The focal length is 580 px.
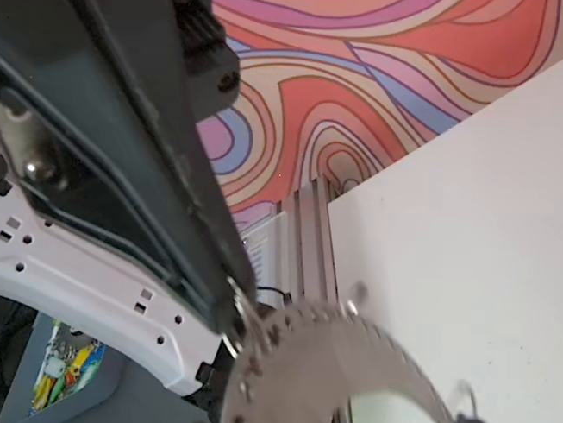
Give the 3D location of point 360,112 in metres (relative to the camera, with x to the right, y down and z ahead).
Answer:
(0.101, -0.120, 0.719)

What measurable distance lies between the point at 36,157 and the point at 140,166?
49 mm

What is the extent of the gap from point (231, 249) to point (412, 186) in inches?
22.43

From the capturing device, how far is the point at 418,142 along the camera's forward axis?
0.748 metres

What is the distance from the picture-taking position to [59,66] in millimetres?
118

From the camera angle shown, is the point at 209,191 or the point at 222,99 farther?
the point at 222,99

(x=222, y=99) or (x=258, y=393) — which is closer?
(x=258, y=393)

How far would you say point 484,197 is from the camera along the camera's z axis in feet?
1.916

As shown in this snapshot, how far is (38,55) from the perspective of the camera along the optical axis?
117 millimetres

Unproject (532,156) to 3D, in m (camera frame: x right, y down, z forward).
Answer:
(0.257, -0.054, 0.570)

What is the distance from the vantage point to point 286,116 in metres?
0.723

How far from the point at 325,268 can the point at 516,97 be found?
285 mm

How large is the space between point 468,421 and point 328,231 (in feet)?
2.017

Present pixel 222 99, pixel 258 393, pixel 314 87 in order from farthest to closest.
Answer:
1. pixel 314 87
2. pixel 222 99
3. pixel 258 393

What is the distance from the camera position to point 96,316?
431 millimetres

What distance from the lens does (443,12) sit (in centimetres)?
63.7

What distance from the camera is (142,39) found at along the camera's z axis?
0.123m

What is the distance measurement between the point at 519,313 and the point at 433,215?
15.3cm

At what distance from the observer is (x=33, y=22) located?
11.9cm

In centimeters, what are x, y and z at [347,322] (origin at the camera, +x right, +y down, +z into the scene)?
(1.5, 2.2, 13.3)

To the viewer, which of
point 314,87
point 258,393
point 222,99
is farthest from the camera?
point 314,87

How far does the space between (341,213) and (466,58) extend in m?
0.234
